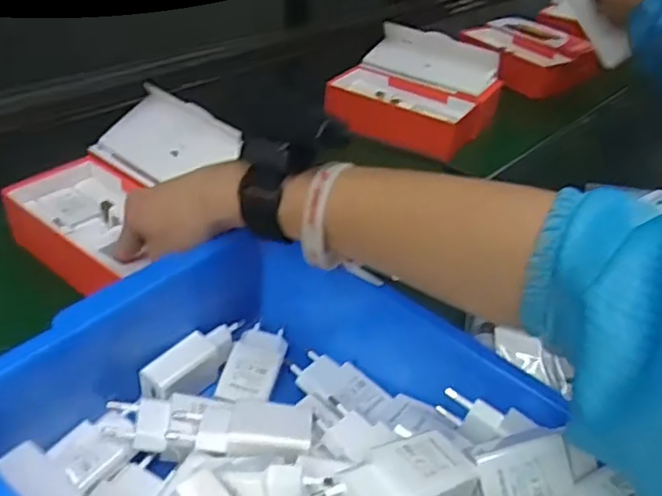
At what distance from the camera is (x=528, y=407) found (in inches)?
13.85

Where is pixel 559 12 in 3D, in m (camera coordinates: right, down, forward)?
(0.419, -0.432, 1.118)

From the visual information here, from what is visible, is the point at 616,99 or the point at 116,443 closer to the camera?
the point at 116,443

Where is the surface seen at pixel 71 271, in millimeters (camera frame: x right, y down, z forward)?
(-217, 20, 510)

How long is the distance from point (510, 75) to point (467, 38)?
97mm

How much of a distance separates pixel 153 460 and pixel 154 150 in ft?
0.986

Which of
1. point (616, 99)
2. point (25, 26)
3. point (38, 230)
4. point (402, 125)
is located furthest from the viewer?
point (25, 26)

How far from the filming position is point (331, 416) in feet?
1.291

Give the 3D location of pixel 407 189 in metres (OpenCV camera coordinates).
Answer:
(0.044, -0.034, 0.350)

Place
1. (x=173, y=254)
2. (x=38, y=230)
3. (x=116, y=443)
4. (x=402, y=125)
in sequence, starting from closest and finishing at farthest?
(x=116, y=443), (x=173, y=254), (x=38, y=230), (x=402, y=125)

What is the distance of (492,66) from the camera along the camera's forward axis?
801 millimetres

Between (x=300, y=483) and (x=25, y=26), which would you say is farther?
(x=25, y=26)

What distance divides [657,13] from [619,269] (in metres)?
0.642

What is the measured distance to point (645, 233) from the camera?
0.852ft

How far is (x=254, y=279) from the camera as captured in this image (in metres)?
0.448

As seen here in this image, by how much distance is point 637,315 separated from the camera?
0.237 meters

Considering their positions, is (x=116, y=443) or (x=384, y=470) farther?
(x=116, y=443)

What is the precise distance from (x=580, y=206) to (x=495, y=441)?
5.64 inches

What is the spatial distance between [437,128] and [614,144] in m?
0.330

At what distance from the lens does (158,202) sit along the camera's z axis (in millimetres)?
417

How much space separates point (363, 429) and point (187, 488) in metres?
0.118

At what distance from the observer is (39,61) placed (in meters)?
1.161

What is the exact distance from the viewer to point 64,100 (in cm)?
77.1
